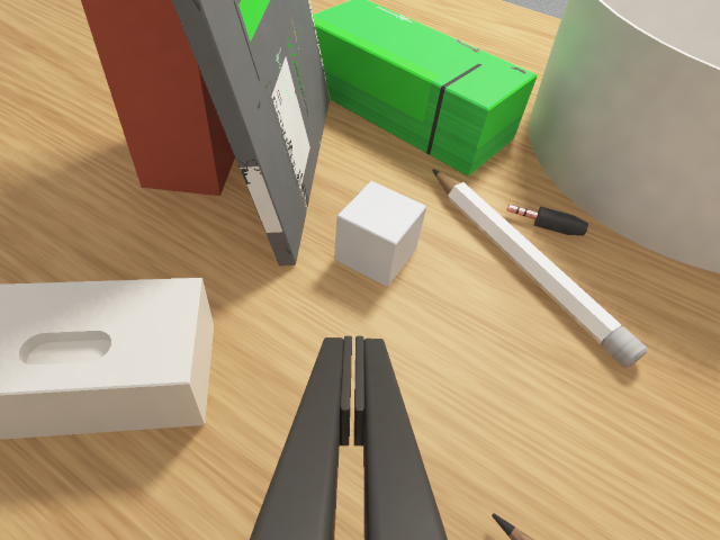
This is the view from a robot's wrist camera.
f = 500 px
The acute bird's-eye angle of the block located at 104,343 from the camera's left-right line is 6 deg.
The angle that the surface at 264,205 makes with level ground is 90 deg.
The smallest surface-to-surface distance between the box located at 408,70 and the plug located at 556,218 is 1.1 inches.
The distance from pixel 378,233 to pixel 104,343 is 3.8 inches.
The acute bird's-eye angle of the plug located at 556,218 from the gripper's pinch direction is 18 deg.
